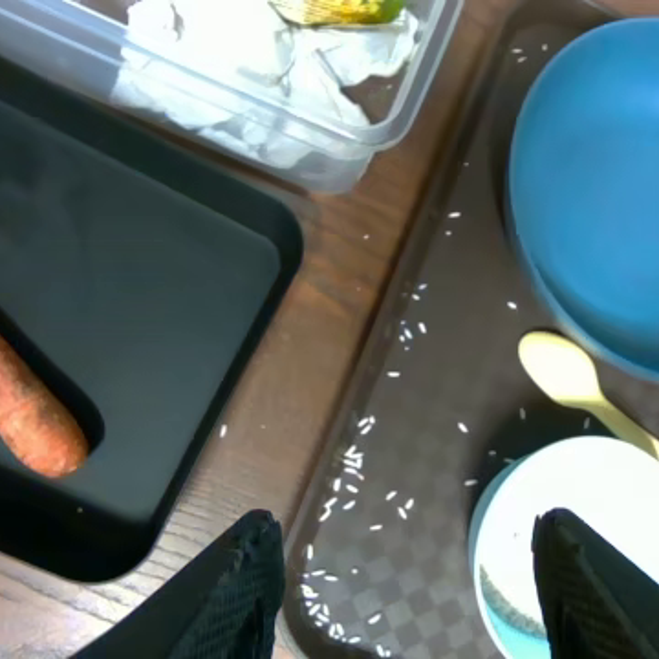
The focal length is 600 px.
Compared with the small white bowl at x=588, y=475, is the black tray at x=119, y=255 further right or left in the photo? left
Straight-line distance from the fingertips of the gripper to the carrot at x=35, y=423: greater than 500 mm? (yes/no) No.
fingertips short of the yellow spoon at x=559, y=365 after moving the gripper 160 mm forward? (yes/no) Yes.
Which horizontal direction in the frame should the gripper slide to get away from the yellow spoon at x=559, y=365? left
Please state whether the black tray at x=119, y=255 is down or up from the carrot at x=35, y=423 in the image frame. up
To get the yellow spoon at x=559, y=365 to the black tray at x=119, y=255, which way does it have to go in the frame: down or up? up
